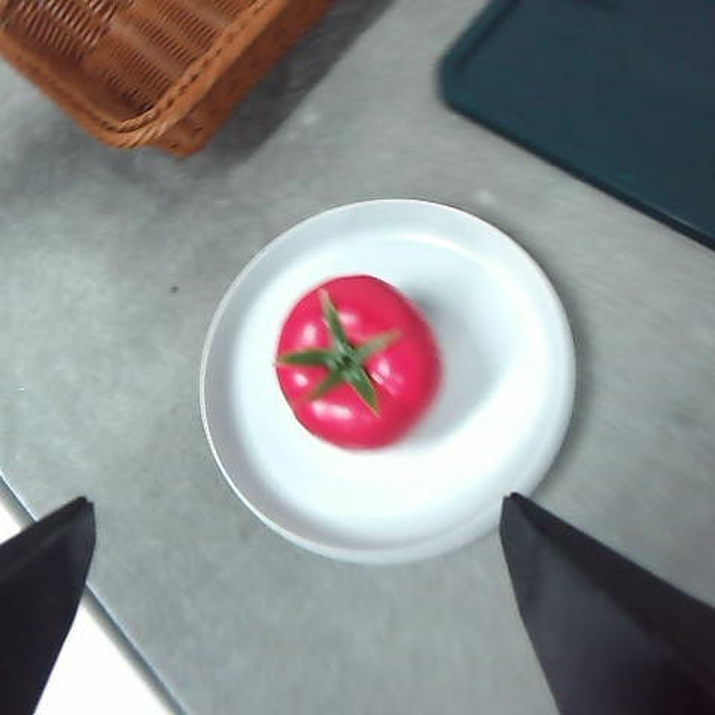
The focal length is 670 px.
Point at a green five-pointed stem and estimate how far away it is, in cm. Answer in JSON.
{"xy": [343, 358], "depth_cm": 29.0}
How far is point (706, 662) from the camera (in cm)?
7.1
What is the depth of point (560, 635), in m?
0.100
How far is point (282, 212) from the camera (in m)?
0.401
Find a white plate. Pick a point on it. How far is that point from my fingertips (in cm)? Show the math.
Where the fingertips would meet: pixel (303, 517), depth ≈ 12.3 cm
White plate: pixel (410, 499), depth ≈ 32.2 cm
Forward = object depth - fingertip depth = 32.2 - 12.3 = 19.9 cm
Right of the fingertips ≈ 5.3 cm
Down from the fingertips ≈ 3.9 cm
Total distance = sqrt(forward^2 + right^2 + down^2) = sqrt(19.9^2 + 5.3^2 + 3.9^2) = 21.0 cm
